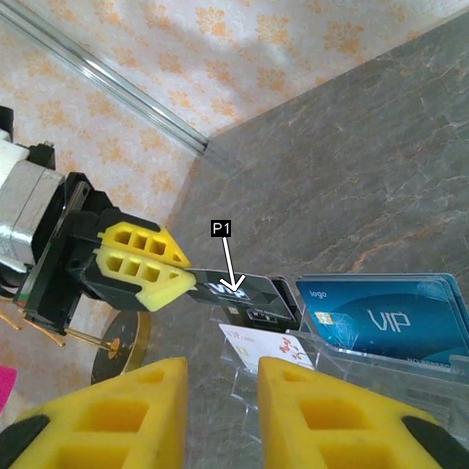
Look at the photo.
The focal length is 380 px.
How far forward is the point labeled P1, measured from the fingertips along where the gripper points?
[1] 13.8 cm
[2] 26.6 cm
[1] 13.8 cm
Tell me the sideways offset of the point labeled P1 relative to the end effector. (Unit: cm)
right by 0.7 cm
